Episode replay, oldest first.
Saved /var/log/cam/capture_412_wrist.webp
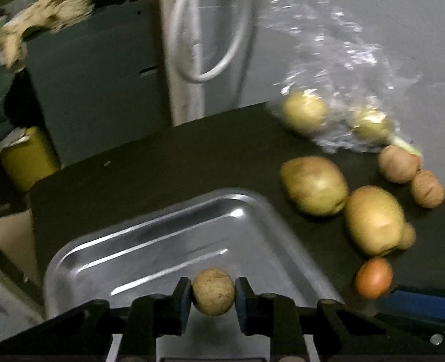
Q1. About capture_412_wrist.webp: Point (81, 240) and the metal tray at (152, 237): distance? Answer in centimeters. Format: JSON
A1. {"estimate_cm": 6}

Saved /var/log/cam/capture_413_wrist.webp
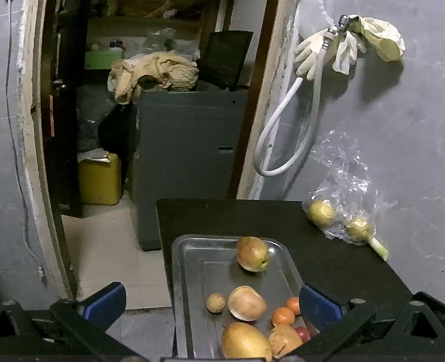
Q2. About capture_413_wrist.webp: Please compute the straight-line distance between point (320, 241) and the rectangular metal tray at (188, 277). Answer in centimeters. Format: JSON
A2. {"estimate_cm": 31}

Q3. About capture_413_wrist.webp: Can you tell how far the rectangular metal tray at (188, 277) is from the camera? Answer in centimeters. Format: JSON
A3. {"estimate_cm": 40}

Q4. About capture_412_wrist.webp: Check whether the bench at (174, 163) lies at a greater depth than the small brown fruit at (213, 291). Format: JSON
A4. {"estimate": true}

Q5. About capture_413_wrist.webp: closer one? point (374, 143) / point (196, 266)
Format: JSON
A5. {"estimate": "point (196, 266)"}

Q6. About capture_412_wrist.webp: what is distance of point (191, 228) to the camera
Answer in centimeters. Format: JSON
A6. {"estimate_cm": 24}

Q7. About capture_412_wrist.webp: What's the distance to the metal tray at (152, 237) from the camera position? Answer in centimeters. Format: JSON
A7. {"estimate_cm": 23}

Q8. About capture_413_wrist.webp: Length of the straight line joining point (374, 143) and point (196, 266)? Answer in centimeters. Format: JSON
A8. {"estimate_cm": 51}

